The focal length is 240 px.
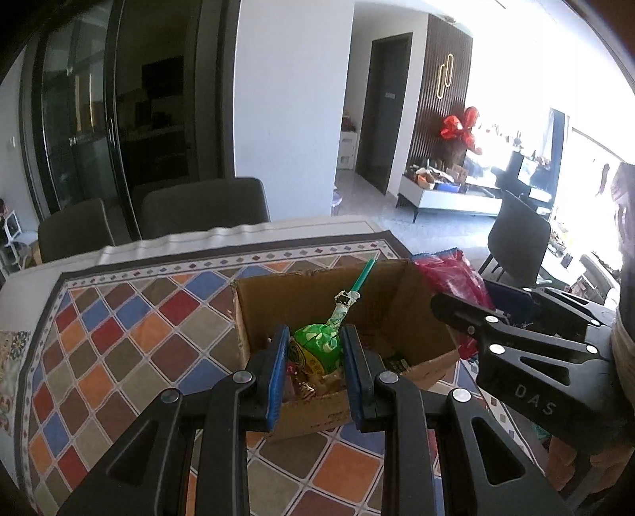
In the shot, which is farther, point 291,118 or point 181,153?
point 181,153

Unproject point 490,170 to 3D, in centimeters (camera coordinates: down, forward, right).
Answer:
(-137.9, 251.8, 243.9)

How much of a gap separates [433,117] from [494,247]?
1654 mm

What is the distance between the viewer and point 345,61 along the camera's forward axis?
95.7 cm

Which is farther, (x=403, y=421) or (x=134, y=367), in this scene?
(x=134, y=367)

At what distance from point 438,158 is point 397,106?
2.742 feet

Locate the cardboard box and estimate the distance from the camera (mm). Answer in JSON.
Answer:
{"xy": [278, 294], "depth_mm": 281}

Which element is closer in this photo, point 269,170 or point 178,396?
point 178,396

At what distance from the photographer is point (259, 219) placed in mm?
665

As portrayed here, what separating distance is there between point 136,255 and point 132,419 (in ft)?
1.38

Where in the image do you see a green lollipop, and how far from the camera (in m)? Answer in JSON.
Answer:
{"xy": [318, 341], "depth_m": 0.105}

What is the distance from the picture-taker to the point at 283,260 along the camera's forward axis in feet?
1.75

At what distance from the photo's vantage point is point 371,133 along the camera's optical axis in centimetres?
307.5

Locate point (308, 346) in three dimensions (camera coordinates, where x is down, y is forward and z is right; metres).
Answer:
(0.034, 0.105, -0.003)

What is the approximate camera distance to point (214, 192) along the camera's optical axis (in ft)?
2.00

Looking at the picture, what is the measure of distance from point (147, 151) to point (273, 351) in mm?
3499

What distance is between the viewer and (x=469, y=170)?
238.3cm

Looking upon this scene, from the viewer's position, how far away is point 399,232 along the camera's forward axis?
2160 millimetres

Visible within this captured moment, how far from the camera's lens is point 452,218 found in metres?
2.58
